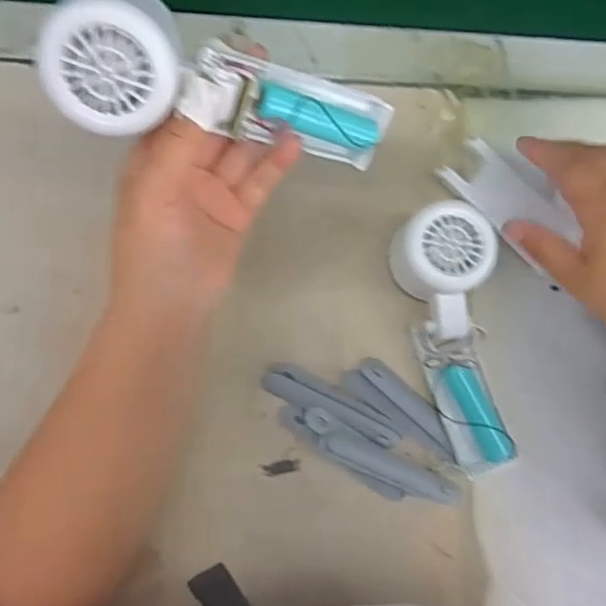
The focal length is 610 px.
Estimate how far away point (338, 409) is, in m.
0.400
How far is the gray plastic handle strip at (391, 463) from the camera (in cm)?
40.0
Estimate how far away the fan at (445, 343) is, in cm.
38.8
